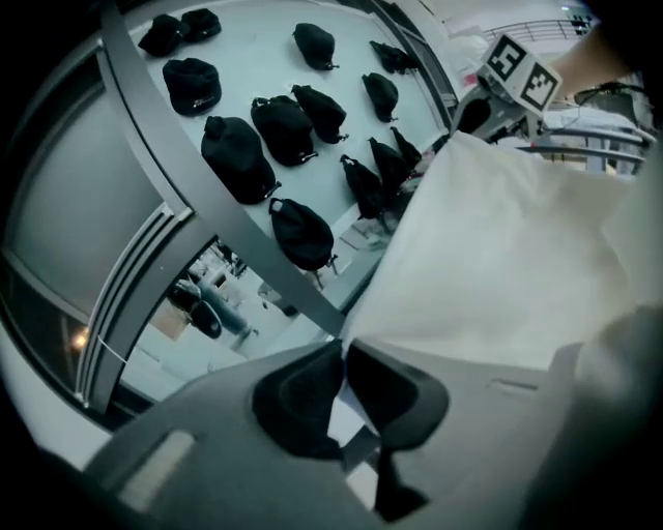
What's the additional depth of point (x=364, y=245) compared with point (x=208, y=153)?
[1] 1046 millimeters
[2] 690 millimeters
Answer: [2] 690 millimeters
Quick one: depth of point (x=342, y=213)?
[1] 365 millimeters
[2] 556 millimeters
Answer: [2] 556 millimeters
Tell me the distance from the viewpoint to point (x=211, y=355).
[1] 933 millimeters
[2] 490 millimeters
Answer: [2] 490 millimeters
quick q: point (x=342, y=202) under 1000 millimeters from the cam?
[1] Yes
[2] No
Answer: [1] Yes
